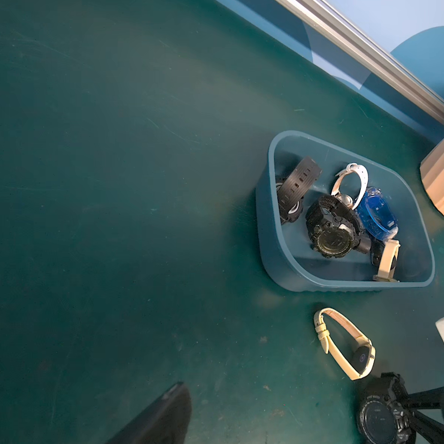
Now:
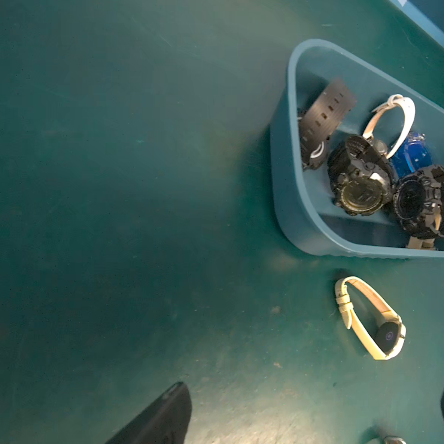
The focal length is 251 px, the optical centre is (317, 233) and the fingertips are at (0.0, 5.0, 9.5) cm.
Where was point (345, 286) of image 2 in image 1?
[322, 317]
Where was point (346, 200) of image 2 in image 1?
[321, 245]
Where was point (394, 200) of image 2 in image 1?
[359, 244]
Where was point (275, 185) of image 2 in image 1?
[260, 237]
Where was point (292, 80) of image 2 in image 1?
[272, 160]
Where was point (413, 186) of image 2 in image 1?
[373, 231]
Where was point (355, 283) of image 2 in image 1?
[331, 314]
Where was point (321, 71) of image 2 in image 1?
[294, 150]
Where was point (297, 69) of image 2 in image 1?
[275, 152]
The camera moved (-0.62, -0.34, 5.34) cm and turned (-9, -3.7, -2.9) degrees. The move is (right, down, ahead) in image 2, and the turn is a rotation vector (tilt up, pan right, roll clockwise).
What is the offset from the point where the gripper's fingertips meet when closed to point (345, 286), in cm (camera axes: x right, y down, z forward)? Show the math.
Match in image 1: (322, 317)
Lens distortion: small, but non-square pixels can throw off triangulation
Depth: about 22.5 cm
Right of the camera: about 2.5 cm
Down from the camera: about 4.5 cm
From the fingertips = (right, down, depth) - fingertips = (2.5, 4.5, 22.5) - (0.0, 5.0, 9.5) = (2.5, -0.5, 13.0) cm
Would the fingertips close on that exact spot? no
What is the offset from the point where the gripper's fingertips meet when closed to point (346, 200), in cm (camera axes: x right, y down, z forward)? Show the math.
Match in image 1: (321, 245)
Lens distortion: small
Corrected for the turn = (321, 245) rotated by (9, 3.7, 2.9) degrees = (338, 206)
Disparity in x = 338 - 346 = -8 px, too small to triangulate
Depth: about 24.0 cm
Right of the camera: about 2.7 cm
Down from the camera: about -3.0 cm
From the fingertips = (right, down, depth) - fingertips = (2.7, -3.0, 24.0) - (0.0, 5.0, 9.5) = (2.7, -8.0, 14.5) cm
Would the fingertips close on that exact spot? no
